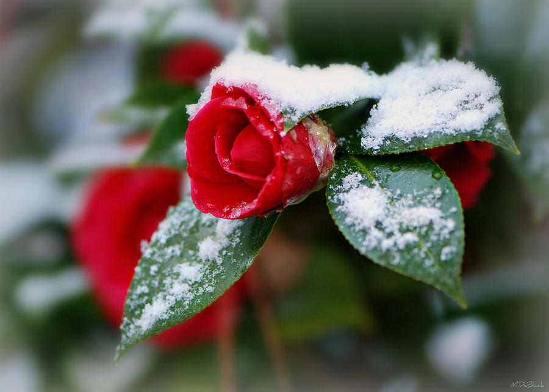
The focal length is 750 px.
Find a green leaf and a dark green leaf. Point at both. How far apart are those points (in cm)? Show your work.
Green leaf: at (433, 140), depth: about 23.1 cm
Dark green leaf: at (188, 269), depth: about 24.8 cm
Difference across the image: about 8.8 cm
Depth difference = 24.8 - 23.1 = 1.7 cm
Distance = sqrt(difference across the image^2 + depth difference^2) = sqrt(8.8^2 + 1.7^2) = 9.0 cm
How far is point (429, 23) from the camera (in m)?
0.306
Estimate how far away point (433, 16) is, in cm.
30.8
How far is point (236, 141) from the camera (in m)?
0.228
